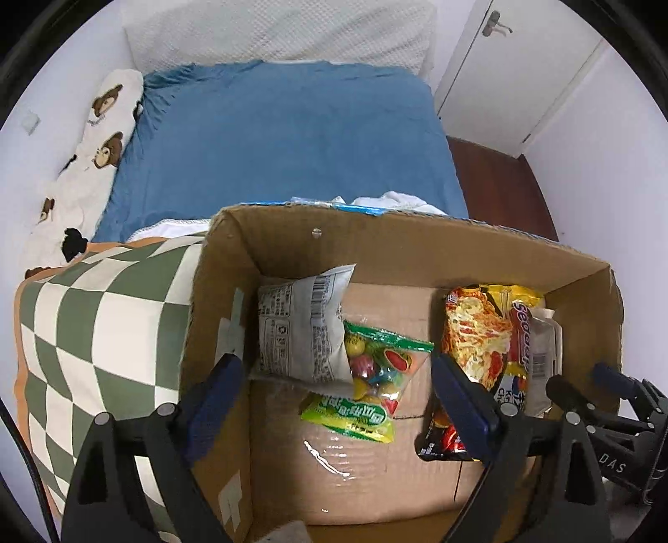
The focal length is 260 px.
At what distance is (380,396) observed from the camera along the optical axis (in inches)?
6.59

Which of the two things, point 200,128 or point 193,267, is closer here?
point 193,267

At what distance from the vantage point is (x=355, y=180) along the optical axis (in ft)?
2.203

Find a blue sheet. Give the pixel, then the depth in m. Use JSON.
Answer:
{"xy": [284, 138], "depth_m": 0.696}

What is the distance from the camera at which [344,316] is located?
0.692 ft

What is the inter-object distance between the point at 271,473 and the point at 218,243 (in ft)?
0.621

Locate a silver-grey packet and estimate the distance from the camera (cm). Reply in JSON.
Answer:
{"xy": [301, 329], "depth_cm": 16.2}

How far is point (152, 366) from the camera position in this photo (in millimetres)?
165

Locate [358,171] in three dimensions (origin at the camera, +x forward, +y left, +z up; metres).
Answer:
(0.680, -0.062, 0.317)

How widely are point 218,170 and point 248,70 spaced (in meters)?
0.618

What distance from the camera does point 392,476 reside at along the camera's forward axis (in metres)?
0.178

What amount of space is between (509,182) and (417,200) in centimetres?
144.7

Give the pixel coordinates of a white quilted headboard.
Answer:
[284, 33]

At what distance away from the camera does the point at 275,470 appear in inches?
6.75

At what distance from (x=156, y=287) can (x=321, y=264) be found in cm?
15.1

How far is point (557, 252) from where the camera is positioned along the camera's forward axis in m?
0.135

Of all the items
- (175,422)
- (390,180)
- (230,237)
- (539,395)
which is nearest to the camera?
(175,422)

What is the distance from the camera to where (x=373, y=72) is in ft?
2.757

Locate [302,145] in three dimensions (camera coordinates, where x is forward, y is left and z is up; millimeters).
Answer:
(692, 105, 415)

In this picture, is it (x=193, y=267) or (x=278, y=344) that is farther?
(x=193, y=267)
